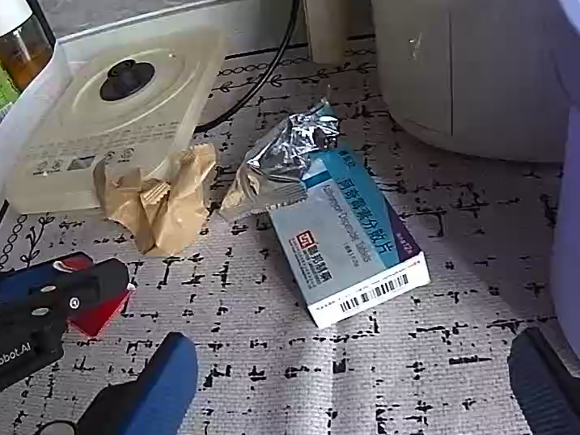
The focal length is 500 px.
### Asked to hand over the left-hand one of the two as seen in the picture, which would you give, the silver foil wrapper near [289, 149] or the brown paper wrapper near [164, 197]?
the brown paper wrapper

### To move the view from the brown paper wrapper near [164, 197] over to the silver foil wrapper near [289, 149], should the frame pan right or left?
right

